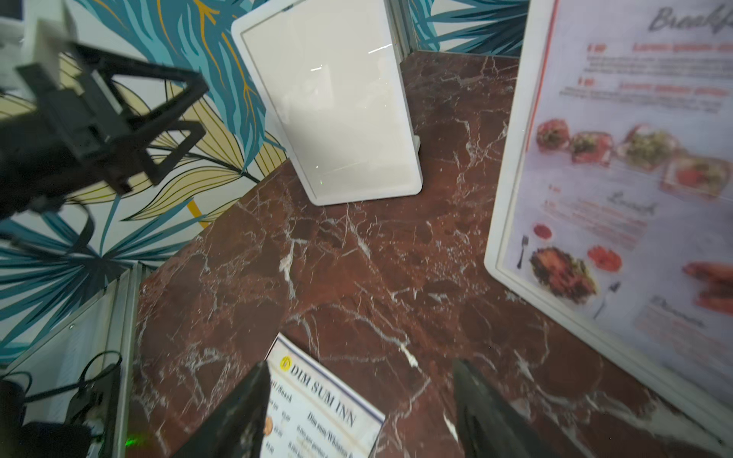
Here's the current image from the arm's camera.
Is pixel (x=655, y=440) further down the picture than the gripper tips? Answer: Yes
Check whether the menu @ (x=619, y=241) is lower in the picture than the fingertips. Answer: No
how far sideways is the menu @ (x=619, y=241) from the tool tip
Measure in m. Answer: Right by 0.137 m
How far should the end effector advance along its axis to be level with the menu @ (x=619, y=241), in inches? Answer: 2.3 in
